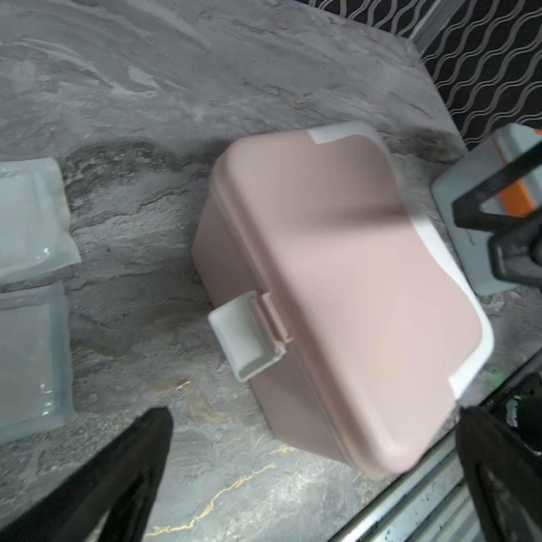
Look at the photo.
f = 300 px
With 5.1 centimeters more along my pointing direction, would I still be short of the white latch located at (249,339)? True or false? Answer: true
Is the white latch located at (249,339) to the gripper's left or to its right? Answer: left
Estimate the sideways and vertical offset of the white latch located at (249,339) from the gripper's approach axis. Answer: 4.1 centimeters left, 4.0 centimeters down
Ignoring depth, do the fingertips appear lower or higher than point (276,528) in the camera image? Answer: higher
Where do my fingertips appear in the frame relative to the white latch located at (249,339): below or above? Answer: below
